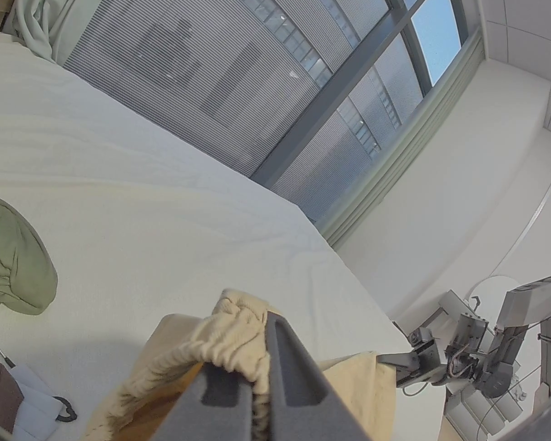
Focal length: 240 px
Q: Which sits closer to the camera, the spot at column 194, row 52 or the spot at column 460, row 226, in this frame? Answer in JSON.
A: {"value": "spot at column 194, row 52"}
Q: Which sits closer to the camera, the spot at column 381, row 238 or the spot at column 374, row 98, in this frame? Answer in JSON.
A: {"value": "spot at column 374, row 98"}
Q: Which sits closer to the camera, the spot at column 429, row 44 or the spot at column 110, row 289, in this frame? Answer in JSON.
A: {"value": "spot at column 110, row 289"}
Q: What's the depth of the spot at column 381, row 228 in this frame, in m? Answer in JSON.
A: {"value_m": 2.08}
